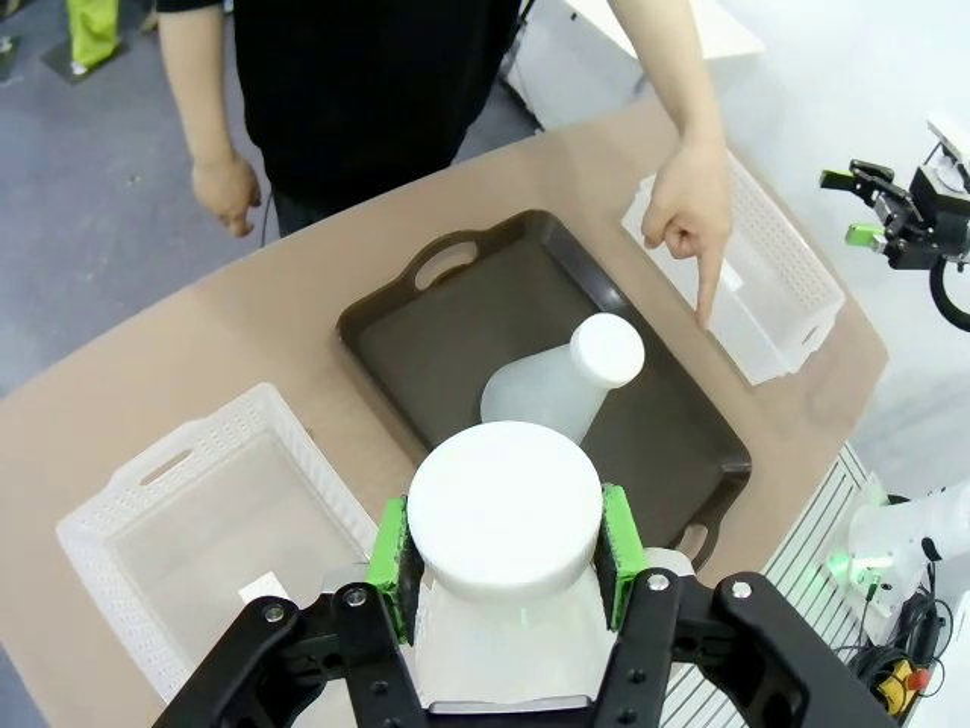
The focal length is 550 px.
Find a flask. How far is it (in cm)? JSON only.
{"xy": [564, 384], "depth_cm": 40.0}
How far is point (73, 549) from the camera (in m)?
0.31
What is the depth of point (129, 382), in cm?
43.2
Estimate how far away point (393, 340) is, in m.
0.52
